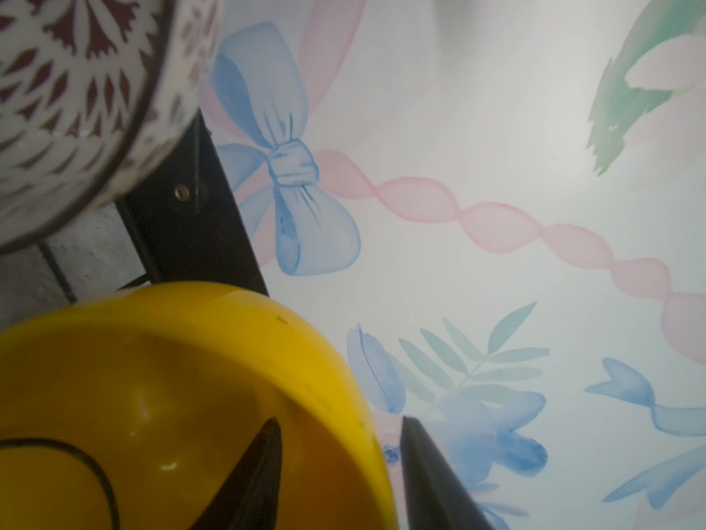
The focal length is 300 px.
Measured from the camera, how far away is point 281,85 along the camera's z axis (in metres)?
0.170

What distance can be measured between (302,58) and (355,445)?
179mm

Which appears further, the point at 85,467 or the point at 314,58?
the point at 314,58

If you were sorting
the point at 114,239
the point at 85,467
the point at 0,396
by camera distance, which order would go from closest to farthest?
the point at 0,396
the point at 85,467
the point at 114,239

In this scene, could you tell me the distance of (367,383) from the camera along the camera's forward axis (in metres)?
0.248

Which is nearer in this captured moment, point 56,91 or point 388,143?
point 56,91

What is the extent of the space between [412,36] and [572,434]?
1.009 ft

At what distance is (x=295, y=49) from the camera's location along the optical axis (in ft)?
0.537

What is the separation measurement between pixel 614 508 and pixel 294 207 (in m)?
0.385

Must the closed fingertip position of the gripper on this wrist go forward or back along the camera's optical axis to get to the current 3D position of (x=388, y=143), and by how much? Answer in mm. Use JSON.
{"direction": "forward", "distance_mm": 86}

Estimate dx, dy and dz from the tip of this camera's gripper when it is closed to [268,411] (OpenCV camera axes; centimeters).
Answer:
(-2.4, -0.4, 0.6)

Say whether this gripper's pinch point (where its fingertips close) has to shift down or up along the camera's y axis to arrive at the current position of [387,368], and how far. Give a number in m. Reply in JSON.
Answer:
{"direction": "down", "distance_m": 0.028}

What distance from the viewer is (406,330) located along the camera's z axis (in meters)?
0.228

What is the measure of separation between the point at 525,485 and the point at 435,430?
0.106 metres

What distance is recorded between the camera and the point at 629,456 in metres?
0.260

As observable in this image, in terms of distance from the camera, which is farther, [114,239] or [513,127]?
[513,127]

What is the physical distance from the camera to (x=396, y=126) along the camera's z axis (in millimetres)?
176

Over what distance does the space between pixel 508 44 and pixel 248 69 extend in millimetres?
142

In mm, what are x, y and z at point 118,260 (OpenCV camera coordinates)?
(-109, -2, 134)

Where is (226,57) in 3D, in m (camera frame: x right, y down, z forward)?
(-0.072, -0.110, 0.166)

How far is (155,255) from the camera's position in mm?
114

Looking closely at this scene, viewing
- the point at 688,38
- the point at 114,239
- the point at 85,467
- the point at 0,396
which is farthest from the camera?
the point at 688,38

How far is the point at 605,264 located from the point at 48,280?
0.294m

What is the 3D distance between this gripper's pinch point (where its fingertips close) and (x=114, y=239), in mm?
129

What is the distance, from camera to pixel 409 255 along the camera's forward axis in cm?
20.5

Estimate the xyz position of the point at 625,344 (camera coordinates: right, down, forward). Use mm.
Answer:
(196, 54, 222)

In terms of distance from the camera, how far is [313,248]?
206 mm
